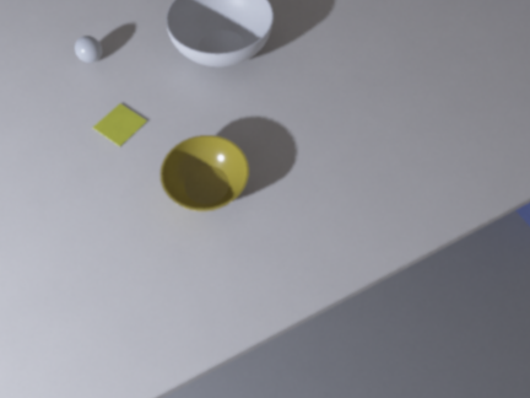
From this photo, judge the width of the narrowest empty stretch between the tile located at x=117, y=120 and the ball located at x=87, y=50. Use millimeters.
90
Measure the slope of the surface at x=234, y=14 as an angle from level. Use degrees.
41
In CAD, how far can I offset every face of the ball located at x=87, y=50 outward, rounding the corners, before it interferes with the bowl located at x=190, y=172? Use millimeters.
228
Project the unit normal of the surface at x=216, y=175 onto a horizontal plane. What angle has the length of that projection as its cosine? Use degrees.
88
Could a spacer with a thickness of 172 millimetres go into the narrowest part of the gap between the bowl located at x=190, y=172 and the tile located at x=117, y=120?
No.
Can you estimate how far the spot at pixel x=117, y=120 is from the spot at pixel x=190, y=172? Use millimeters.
144
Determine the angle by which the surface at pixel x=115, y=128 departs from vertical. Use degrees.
90
